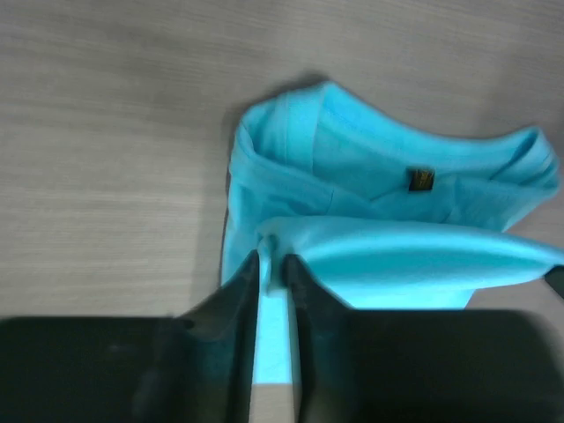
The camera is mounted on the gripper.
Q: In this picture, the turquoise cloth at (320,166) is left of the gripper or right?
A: Right
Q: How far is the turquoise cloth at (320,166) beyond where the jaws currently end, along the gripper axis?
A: ~6.6 centimetres
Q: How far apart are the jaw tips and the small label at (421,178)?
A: ~12.1 centimetres
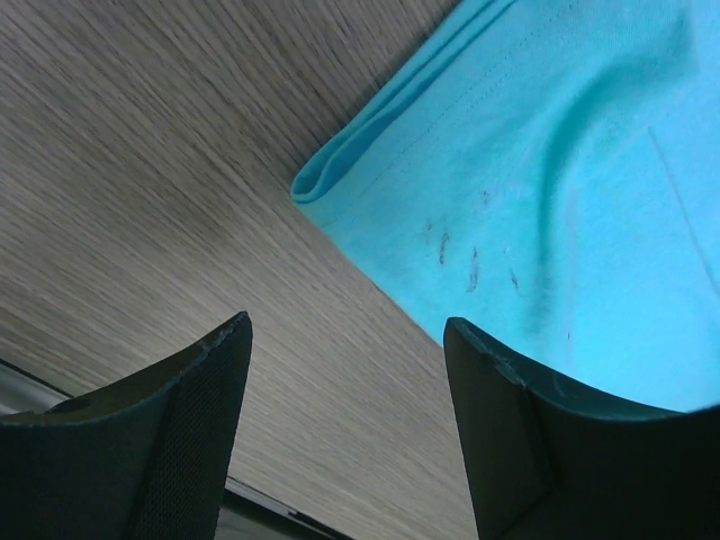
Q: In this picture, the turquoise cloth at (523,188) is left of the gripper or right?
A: Right
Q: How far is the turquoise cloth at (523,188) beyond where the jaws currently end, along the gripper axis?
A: ~6.6 centimetres
